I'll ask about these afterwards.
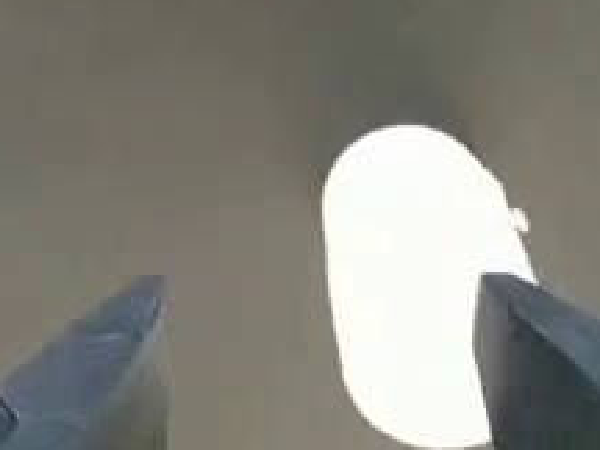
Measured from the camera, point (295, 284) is 192 mm away.
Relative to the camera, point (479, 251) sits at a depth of 179 mm.
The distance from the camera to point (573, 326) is 93 mm.
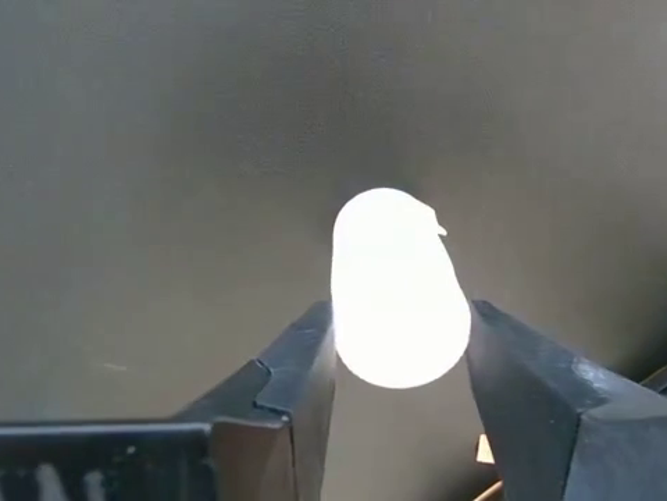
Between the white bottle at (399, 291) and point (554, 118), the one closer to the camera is the white bottle at (399, 291).
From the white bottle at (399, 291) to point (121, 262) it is 108 mm.
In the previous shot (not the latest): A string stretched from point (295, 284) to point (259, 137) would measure 33 mm.
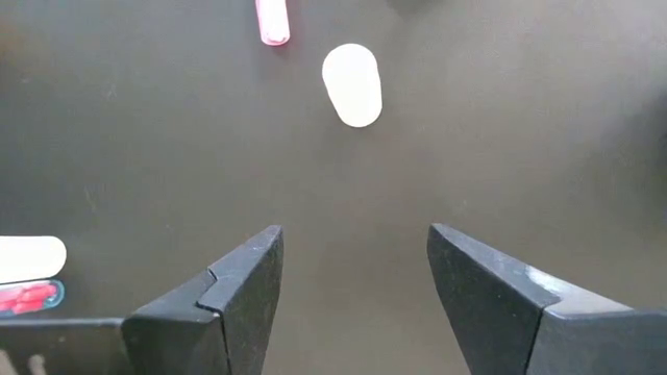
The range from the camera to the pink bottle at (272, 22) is 257 mm.
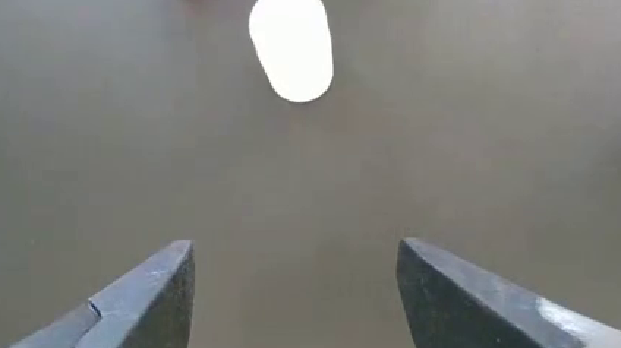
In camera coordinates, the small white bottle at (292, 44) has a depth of 195 mm.
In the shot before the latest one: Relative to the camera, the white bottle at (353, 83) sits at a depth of 193 mm.
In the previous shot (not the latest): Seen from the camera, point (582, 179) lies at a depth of 218 mm.
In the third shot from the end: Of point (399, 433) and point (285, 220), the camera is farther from point (399, 433).
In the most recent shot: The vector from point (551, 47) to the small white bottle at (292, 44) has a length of 135 mm.
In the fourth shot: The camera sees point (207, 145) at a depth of 252 mm.
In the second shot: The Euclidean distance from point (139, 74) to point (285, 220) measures 60 mm.
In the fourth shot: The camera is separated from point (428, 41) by 252 mm.
